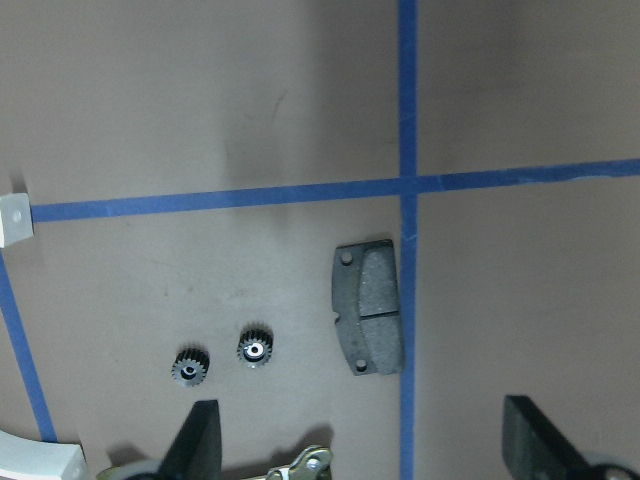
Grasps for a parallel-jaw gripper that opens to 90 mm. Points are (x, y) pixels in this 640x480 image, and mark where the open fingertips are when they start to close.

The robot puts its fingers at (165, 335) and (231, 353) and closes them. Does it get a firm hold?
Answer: No

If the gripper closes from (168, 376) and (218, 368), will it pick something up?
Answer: Yes

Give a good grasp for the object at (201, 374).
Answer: [[158, 356], [223, 376]]

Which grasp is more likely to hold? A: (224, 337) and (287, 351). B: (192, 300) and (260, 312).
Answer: A

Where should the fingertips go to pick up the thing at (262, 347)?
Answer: [[222, 341], [288, 350]]

